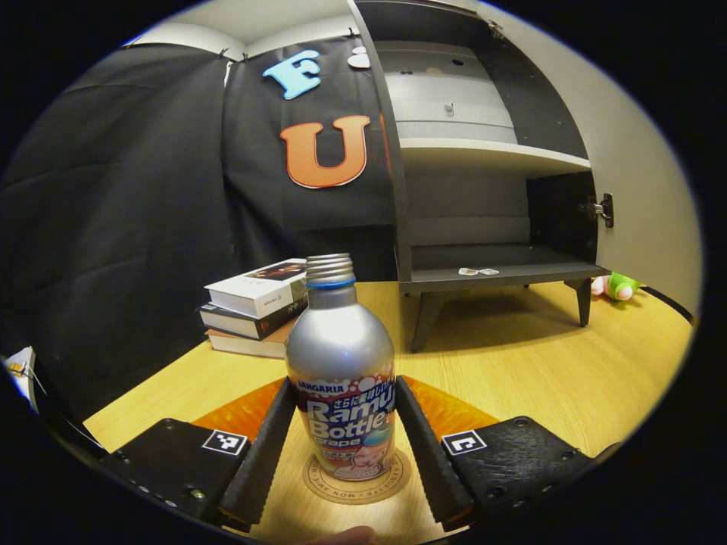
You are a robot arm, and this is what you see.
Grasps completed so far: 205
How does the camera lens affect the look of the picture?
Fisheye distortion with dark corners

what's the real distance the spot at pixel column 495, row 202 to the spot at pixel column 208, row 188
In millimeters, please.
approximately 856mm

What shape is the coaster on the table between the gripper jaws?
Round

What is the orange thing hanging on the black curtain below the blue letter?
A letter U

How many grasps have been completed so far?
So far, 205 grasps have been completed.

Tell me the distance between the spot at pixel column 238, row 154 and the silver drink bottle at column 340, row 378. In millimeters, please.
approximately 899mm

